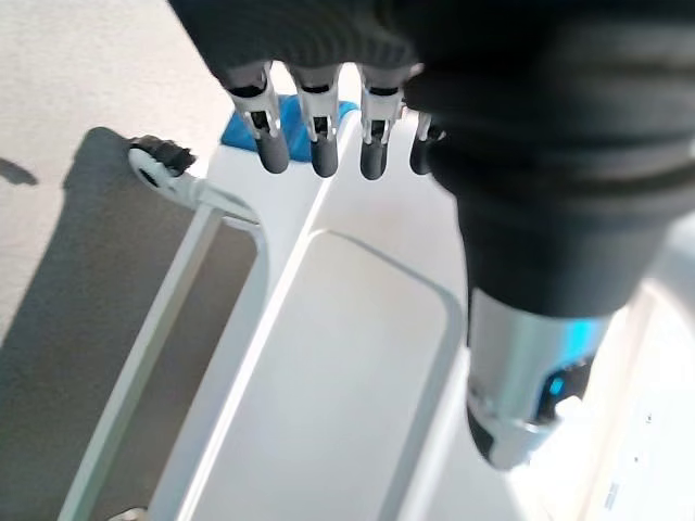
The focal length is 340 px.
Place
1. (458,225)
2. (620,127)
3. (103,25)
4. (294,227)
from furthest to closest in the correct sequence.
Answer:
(103,25)
(294,227)
(458,225)
(620,127)

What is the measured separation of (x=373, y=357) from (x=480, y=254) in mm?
142

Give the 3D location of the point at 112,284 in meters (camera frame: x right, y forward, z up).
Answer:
(-0.425, 0.608, -0.001)

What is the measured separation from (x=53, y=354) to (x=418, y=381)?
653mm

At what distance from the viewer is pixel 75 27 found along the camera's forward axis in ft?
1.553

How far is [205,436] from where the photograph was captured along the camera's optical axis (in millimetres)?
254

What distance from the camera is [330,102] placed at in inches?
5.55

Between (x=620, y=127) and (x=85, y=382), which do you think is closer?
(x=620, y=127)

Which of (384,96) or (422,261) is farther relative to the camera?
(422,261)

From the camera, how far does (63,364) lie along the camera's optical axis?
0.583 m

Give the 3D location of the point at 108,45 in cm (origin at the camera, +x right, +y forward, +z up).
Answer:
(-36.6, 50.9, 35.7)

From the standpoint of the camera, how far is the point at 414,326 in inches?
7.71

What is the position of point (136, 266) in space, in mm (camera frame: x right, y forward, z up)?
(-397, 630, 32)

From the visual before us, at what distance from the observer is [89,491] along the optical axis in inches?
18.93

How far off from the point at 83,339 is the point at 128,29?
0.506 meters

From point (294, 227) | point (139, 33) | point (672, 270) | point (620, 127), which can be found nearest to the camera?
point (620, 127)

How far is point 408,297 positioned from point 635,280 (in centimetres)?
14.3

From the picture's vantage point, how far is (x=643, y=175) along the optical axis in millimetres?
49

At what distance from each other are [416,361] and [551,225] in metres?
0.146

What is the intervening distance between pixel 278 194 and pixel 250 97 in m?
0.128

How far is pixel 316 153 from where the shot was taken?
17.3cm

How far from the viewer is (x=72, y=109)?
0.497 metres

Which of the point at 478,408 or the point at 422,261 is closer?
the point at 478,408
